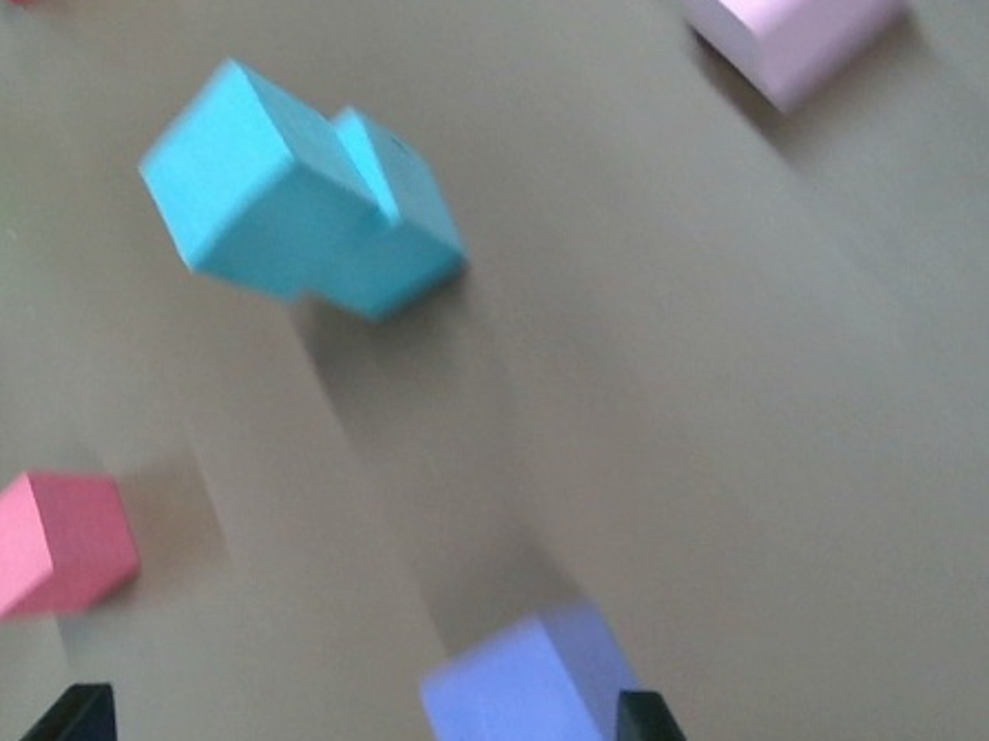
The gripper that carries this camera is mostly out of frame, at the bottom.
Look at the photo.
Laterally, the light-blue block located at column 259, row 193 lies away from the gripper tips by 51 millimeters to the left.
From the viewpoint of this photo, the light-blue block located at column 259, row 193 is 320 millimeters away.
